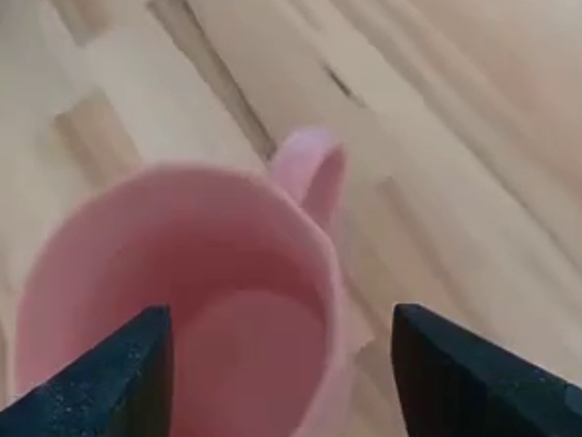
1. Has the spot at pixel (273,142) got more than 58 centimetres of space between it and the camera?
No.
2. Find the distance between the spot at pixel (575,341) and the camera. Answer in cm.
22.7 centimetres.
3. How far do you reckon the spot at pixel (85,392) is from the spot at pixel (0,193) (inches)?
10.2 inches.
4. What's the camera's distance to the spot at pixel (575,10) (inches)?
10.7 inches.
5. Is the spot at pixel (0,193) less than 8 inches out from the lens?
No.
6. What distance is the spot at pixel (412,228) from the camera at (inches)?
10.0 inches.
